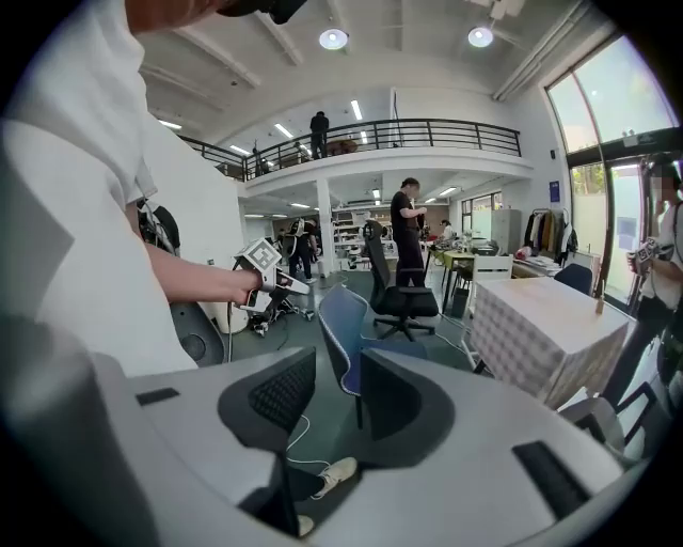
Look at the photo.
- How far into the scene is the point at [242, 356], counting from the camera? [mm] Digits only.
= 1375
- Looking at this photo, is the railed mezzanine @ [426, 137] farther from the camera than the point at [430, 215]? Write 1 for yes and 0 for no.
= 0
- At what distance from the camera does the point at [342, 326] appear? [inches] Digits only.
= 28.1
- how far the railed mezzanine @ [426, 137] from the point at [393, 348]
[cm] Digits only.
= 451.8
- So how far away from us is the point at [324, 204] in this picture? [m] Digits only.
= 3.739
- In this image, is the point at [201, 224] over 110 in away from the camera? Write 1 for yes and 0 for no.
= 0
